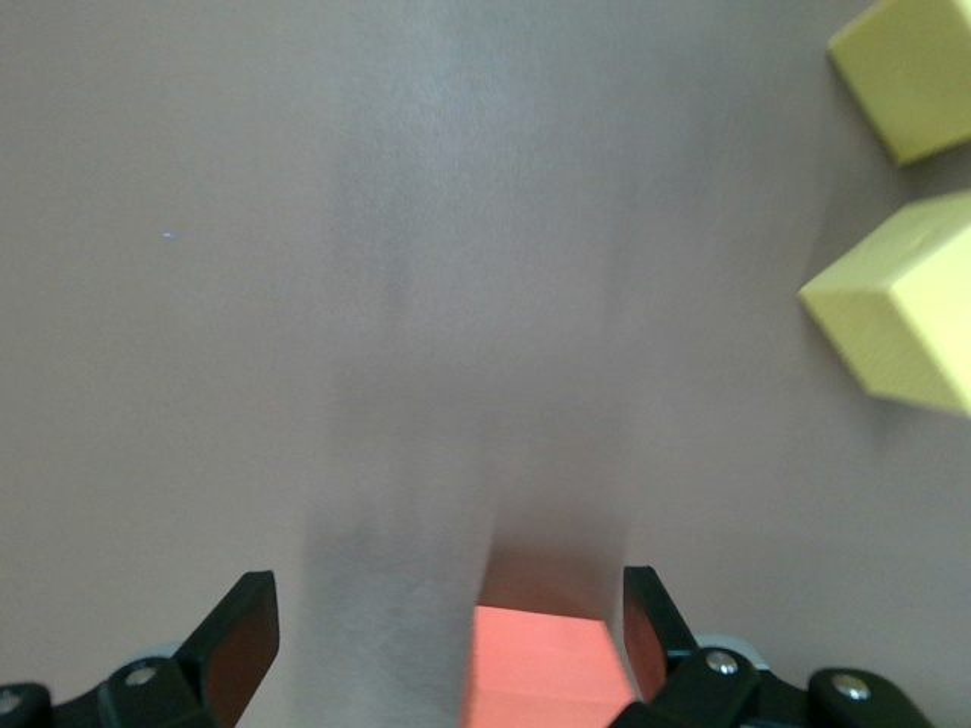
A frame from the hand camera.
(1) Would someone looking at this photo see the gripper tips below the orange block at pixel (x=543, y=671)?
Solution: no
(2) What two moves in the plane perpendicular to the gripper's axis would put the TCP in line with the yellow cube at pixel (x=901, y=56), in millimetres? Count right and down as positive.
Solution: (+173, -172)
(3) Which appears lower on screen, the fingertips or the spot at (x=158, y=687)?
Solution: the spot at (x=158, y=687)
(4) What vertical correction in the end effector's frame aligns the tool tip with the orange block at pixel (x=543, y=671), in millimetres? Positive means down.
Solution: +72
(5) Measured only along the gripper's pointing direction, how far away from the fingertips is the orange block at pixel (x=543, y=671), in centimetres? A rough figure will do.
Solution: 6
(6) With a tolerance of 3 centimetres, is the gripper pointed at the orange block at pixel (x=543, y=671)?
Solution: no
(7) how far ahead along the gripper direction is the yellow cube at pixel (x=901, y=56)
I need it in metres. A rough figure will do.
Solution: 0.08
